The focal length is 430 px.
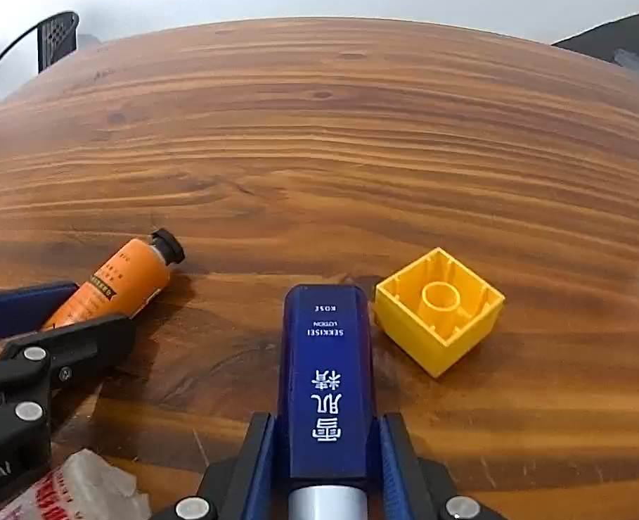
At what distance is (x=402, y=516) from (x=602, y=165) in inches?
10.88

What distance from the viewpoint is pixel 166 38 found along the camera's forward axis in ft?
1.738

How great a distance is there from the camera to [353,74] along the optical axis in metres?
0.351

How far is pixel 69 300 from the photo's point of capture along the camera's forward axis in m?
0.141

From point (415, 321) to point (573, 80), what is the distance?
1.369 feet

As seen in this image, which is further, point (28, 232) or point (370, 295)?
point (28, 232)

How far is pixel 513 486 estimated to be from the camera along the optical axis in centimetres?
10.8

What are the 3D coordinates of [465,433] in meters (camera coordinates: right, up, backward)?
(0.046, -0.053, -0.123)

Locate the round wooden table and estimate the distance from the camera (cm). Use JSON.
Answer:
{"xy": [404, 139], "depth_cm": 26.0}

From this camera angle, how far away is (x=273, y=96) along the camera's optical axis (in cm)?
31.8

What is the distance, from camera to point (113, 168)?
0.256 meters

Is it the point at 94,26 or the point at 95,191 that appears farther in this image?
the point at 94,26

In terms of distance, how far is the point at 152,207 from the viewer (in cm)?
21.8

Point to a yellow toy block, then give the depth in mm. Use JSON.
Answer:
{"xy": [439, 312], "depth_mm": 131}

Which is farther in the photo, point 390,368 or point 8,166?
point 8,166

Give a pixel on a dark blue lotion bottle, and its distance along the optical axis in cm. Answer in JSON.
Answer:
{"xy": [328, 382], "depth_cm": 11.4}

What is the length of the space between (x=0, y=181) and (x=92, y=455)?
0.932 feet

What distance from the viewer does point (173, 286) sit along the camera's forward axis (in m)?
0.174

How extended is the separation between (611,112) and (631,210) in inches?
7.24

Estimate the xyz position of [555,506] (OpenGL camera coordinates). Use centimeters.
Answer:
(7.2, -7.2, -10.1)
